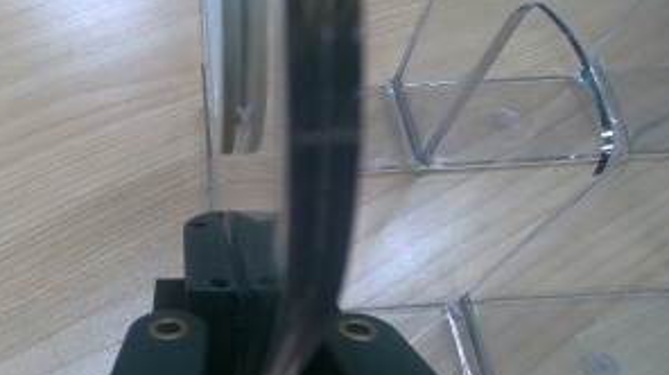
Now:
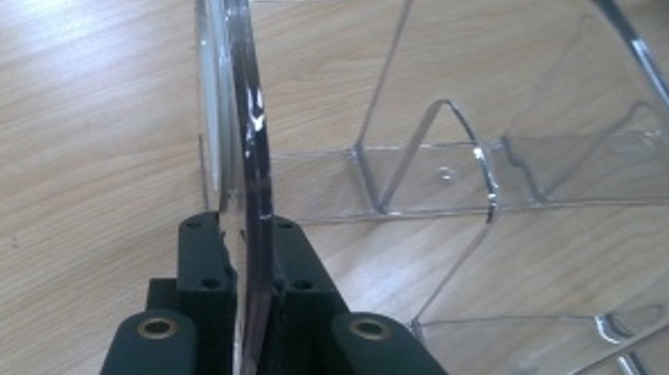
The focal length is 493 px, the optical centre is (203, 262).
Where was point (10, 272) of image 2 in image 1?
out of view
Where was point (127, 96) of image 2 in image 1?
[119, 17]
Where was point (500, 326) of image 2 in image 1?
[564, 300]
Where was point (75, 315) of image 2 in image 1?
[50, 277]
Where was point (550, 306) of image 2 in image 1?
[627, 276]
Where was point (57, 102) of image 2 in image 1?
[36, 24]
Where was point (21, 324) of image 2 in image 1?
out of view
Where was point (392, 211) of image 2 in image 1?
[435, 162]
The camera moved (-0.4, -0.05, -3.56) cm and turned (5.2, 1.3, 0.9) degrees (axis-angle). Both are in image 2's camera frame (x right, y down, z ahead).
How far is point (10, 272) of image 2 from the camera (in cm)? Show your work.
Same point in image 1: out of view, so can't triangulate
Estimated depth ≈ 21.7 cm
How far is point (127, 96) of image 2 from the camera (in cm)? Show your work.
Same point in image 1: (119, 17)
Lens distortion: small
Without the rotation = (119, 17) rotated by (-5.2, -1.3, -0.9) degrees = (108, 71)
Parallax in y = 71 - 96 = -25 px
Pixels from centre = 71 - 262 = -191 px
Depth = (focal length × move down - pixels from centre × move ahead) / parallax = (493 × (-0.05) - (-191) × (-3.56)) / (-25) = (-24.65 - 679.96) / (-25) = -704.61 / (-25) = 28.2 cm
